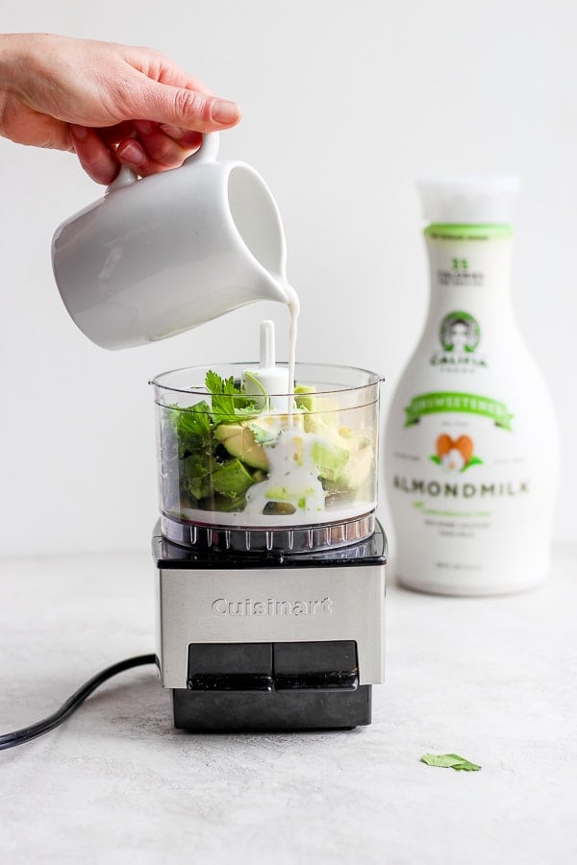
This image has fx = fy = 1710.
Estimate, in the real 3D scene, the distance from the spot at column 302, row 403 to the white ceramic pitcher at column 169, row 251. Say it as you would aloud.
Four inches
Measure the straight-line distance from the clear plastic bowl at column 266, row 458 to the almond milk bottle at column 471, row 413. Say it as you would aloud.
Eleven inches
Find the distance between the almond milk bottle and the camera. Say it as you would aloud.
Forty-four inches
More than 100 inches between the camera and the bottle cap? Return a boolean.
False
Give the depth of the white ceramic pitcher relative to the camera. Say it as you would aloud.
Thirty-three inches
